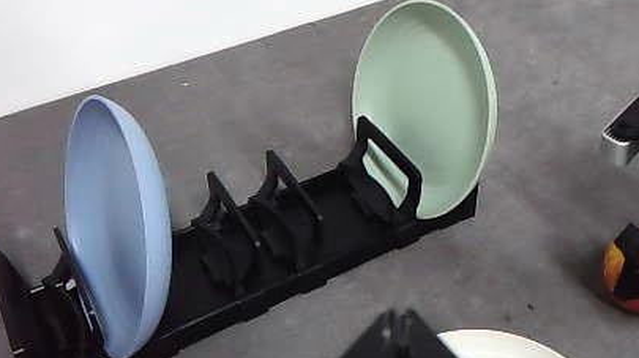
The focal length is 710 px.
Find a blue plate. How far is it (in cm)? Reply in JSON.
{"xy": [114, 188], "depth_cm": 57.7}
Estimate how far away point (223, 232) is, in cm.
64.9
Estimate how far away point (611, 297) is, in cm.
62.7
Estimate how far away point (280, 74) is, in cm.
87.3
